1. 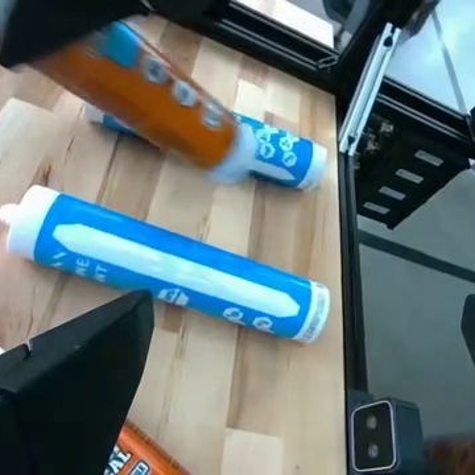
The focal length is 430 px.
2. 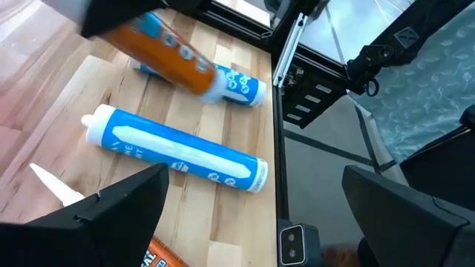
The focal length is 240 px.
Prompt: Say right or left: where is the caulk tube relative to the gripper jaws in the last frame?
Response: left

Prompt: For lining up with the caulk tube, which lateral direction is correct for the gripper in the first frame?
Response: left

